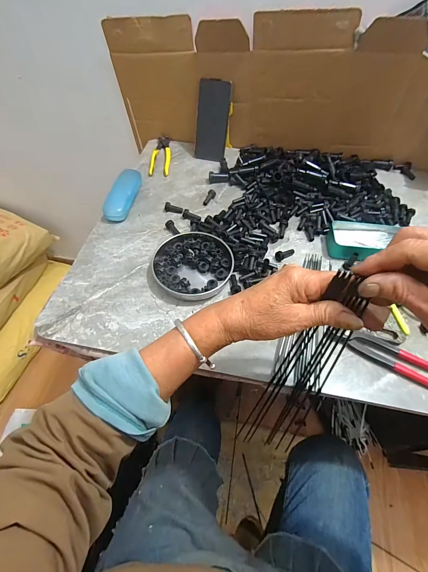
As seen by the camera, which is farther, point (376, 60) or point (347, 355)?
point (376, 60)

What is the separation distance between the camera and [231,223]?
586 mm

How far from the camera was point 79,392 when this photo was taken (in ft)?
0.85

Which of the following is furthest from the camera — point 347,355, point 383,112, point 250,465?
point 250,465

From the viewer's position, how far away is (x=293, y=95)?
0.66 meters

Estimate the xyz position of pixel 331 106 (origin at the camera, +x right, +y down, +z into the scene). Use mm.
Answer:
(275, -421, 671)

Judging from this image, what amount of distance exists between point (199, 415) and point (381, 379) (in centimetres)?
37.9

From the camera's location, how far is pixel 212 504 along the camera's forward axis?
0.52 meters

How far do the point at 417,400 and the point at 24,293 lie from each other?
1344 millimetres

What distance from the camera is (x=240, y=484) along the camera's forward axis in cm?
99.7

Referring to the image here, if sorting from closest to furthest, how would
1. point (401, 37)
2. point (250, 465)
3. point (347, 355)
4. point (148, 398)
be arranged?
1. point (148, 398)
2. point (347, 355)
3. point (401, 37)
4. point (250, 465)

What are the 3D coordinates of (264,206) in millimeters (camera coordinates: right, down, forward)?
(107, -168, 610)

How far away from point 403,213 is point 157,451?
2.367 feet

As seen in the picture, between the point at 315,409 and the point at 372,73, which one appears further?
the point at 315,409

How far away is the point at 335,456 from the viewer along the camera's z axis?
55.7 centimetres

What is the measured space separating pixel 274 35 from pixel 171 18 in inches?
8.80

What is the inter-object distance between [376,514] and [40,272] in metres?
1.62

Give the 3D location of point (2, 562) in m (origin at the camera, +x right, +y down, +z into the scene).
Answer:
(-0.118, 0.154, 0.159)

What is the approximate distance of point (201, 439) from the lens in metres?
0.60

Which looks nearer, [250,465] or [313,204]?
[313,204]

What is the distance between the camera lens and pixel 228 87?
65.5 centimetres

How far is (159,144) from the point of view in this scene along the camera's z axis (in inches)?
30.50

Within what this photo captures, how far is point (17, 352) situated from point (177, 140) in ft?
3.27
